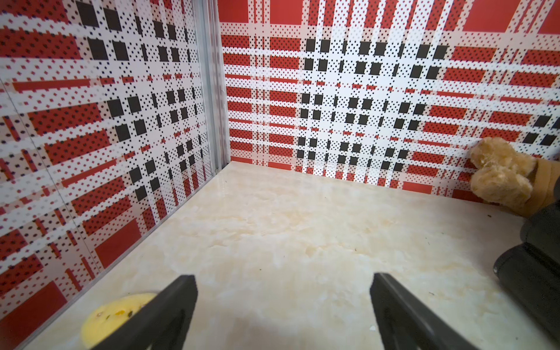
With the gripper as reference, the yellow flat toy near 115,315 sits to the left.
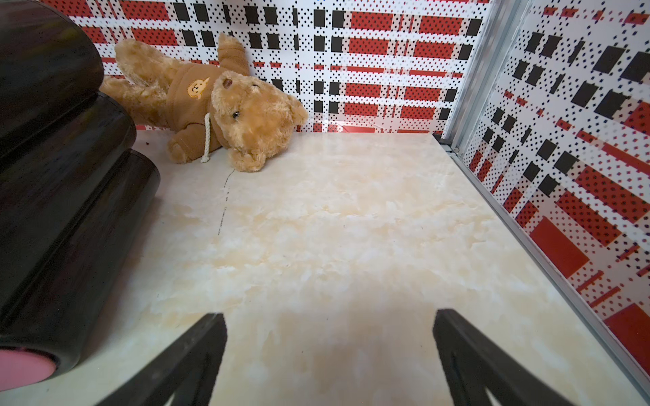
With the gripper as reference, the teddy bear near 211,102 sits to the left.
